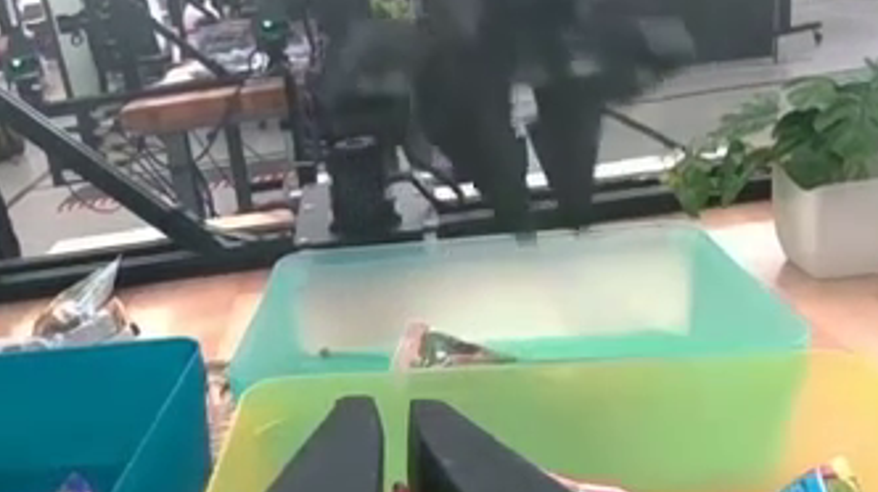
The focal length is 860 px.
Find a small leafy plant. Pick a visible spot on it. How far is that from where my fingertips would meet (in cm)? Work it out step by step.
Where the fingertips would meet: at (409, 452), depth ≈ 10.9 cm
Small leafy plant: at (834, 120), depth ≈ 51.4 cm
Ahead = object depth − fingertip depth = 51.4 − 10.9 = 40.5 cm
Right of the fingertips ≈ 29.6 cm
Down from the fingertips ≈ -13.1 cm
Total distance = √(ahead² + right² + down²) = √(40.5² + 29.6² + (-13.1)²) = 51.8 cm
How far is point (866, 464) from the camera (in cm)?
32.6
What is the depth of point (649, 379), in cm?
35.0
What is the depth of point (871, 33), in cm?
375.5
